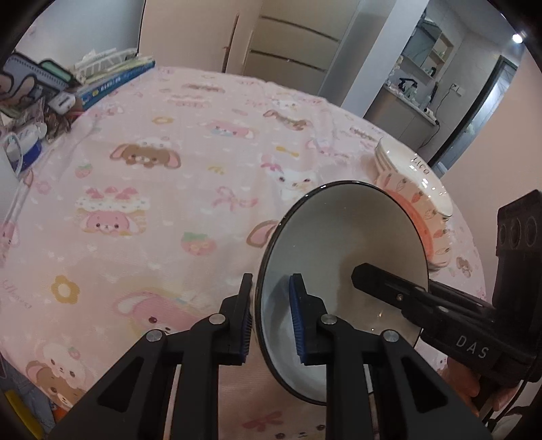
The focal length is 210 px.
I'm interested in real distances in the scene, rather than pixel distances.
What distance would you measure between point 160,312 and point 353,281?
0.464 feet

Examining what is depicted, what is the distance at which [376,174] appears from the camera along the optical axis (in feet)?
1.113

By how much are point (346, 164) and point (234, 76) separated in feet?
1.314

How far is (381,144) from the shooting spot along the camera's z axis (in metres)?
0.313

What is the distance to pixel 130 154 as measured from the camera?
0.655ft

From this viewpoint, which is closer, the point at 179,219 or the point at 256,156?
the point at 179,219

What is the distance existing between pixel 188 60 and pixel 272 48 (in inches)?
28.19

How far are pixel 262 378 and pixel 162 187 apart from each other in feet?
0.639

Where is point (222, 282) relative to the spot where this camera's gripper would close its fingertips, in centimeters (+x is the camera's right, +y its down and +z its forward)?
(-3.7, 0.9, 2.5)

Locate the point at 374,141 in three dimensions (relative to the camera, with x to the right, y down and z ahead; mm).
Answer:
(266, -216, 449)

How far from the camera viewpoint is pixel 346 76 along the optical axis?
47.91 inches

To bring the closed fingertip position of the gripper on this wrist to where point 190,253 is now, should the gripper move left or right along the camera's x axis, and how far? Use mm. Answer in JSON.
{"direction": "left", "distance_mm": 65}

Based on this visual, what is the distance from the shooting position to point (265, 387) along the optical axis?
0.117m

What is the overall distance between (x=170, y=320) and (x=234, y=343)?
8.6 centimetres

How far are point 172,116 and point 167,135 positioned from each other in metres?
0.057

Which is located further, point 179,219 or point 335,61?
point 335,61

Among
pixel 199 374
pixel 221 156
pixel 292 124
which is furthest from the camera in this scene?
pixel 292 124

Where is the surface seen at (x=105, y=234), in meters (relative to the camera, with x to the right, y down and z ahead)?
(-0.145, 0.008, 0.142)

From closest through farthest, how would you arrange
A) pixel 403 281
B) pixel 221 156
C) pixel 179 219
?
1. pixel 403 281
2. pixel 179 219
3. pixel 221 156

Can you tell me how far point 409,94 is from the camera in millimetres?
1452

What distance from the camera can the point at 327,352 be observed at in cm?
6.3

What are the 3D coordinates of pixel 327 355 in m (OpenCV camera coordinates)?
(0.021, 0.047, 0.063)

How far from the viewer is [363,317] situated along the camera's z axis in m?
0.140

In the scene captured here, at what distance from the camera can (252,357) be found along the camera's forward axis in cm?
12.8

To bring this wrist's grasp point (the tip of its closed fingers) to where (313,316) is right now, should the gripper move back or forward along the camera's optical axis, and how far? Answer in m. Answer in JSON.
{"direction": "back", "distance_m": 0.048}

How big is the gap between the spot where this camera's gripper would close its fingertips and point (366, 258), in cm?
7.0

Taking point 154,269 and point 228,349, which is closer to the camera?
point 228,349
